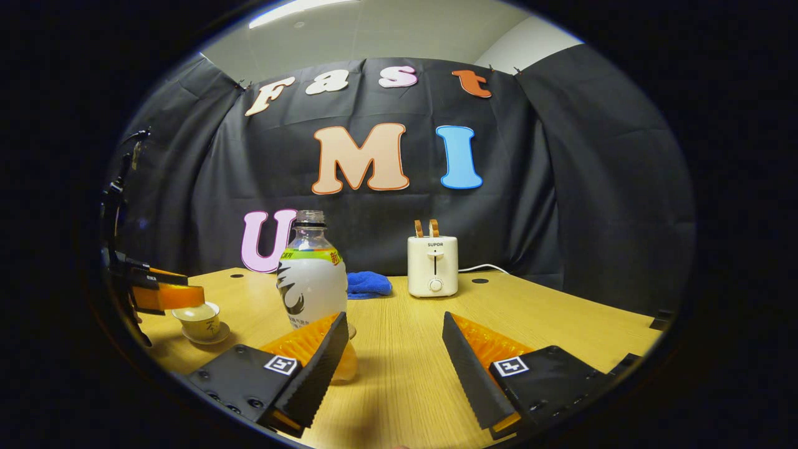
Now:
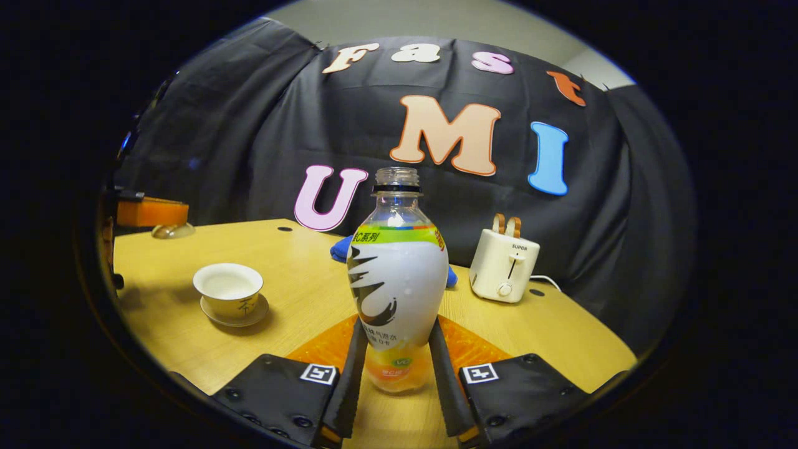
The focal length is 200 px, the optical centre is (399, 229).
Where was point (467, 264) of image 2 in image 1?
[405, 273]
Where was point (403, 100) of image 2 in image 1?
[316, 134]
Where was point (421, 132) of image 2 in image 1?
[336, 162]
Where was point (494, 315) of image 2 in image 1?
[433, 310]
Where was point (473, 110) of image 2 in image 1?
[379, 130]
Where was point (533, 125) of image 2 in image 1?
[439, 129]
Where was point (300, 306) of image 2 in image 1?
[257, 330]
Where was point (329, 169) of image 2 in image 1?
[264, 214]
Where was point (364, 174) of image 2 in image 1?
[294, 213]
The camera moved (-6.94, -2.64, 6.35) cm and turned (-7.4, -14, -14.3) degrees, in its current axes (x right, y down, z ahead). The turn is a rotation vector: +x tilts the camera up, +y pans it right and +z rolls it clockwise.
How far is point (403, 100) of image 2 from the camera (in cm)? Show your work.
Same point in image 1: (316, 134)
Lens distortion: too large to triangulate
Estimated depth ≈ 63.6 cm
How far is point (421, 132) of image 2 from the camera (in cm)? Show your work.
Same point in image 1: (336, 162)
Lens distortion: too large to triangulate
Estimated depth ≈ 64.2 cm
